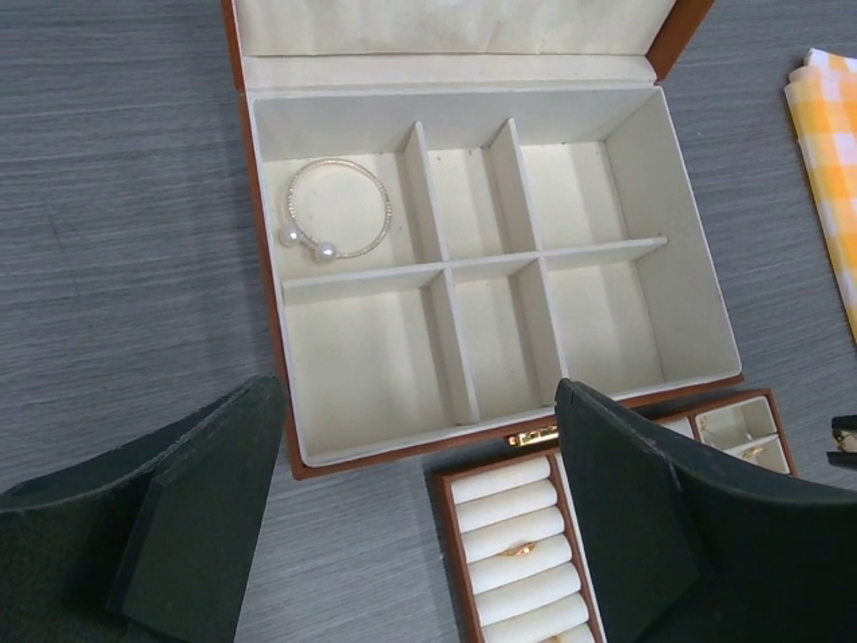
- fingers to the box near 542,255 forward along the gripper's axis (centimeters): 12.4
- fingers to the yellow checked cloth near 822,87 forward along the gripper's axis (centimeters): 30.8
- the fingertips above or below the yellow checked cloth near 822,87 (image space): below
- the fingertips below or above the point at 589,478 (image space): above
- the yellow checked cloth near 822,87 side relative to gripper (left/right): right
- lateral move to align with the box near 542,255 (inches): right 2.5
